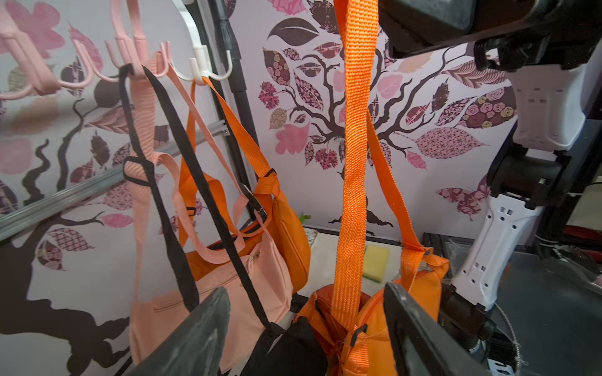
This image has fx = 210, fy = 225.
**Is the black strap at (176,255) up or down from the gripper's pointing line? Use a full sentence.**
In the gripper frame, pointing straight at the black strap at (176,255) requires the gripper to move down.

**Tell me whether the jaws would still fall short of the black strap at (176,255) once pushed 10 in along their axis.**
no

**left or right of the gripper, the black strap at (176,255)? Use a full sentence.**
To reach the black strap at (176,255), the hand has to go left.

